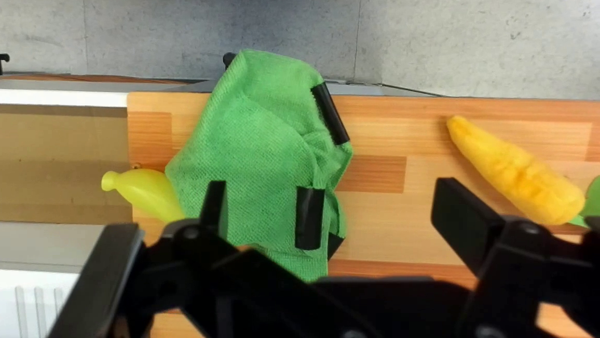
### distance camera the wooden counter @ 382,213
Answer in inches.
Looks like 12.0 in.

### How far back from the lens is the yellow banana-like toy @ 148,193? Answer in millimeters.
The depth is 299 mm.

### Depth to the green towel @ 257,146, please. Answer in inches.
Somewhere near 10.7 in.

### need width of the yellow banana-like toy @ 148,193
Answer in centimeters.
My estimate is 3.5 cm.

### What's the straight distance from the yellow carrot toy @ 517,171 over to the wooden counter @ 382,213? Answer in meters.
Somewhere around 0.097 m.

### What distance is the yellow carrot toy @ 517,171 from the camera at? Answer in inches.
Roughly 10.0 in from the viewpoint.

